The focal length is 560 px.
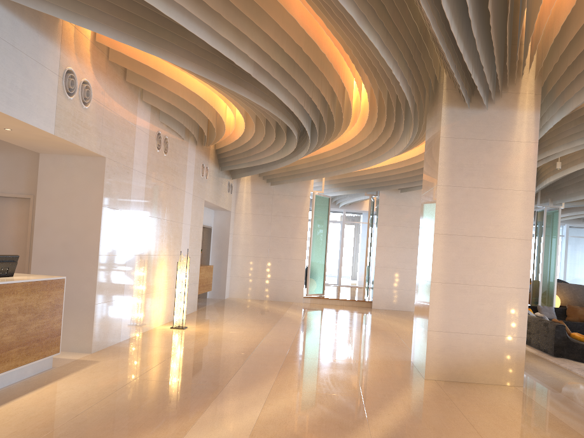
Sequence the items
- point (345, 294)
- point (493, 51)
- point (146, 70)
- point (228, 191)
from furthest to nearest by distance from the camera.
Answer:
point (345, 294), point (228, 191), point (146, 70), point (493, 51)

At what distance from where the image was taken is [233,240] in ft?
56.9

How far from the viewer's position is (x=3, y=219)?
26.1 ft

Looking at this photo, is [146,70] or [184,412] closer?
[184,412]

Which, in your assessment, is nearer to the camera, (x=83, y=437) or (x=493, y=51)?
(x=83, y=437)

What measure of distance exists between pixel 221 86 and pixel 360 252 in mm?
17438

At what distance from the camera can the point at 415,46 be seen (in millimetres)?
6350

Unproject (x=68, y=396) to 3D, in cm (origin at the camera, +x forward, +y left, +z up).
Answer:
(534, 212, -169)

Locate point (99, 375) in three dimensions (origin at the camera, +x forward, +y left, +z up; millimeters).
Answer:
(6275, 2140, -1742)

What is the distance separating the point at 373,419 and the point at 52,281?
149 inches

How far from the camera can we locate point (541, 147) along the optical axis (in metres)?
9.96

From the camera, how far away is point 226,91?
822 centimetres

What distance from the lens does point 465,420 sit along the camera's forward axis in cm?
532

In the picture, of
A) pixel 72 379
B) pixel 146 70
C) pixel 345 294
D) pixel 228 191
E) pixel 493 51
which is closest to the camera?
pixel 72 379

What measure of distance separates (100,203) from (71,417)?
348 cm

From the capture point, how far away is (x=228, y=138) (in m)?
13.3

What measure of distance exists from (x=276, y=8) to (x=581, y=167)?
7.66 m

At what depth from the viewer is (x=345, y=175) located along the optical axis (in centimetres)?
1680

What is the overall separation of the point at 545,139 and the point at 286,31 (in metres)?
5.80

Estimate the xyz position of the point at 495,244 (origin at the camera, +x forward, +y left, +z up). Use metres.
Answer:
(7.14, -2.60, -0.33)

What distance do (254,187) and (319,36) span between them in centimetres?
1092

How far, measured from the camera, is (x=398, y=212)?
16.8m

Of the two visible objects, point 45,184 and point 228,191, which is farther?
point 228,191
